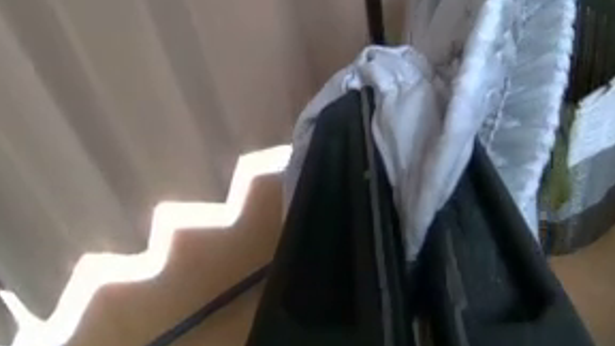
Question: What is the depth value of the spot at pixel 246,216? Measure in cm.
Answer: Its depth is about 130 cm.

Question: How far is the spot at pixel 246,216 to the spot at pixel 253,257? Measure in cm.
Answer: roughly 9 cm

Question: The spot at pixel 210,248 is less than 60 cm from camera, true? Answer yes or no.
Answer: No

Question: Given the spot at pixel 607,323 and the spot at pixel 304,84, return the one closer to the camera.
Answer: The closer one is the spot at pixel 607,323.

Question: Is the spot at pixel 45,58 further away from the camera than the spot at pixel 253,257? Answer yes or no.
Answer: No

Question: Check whether the distance from the camera to the spot at pixel 120,210 is below 300 cm. Answer yes or no.
Answer: Yes

Question: For the log: distance between the spot at pixel 45,58 and the spot at pixel 210,248? Measure in cm.
Answer: 46 cm or so.

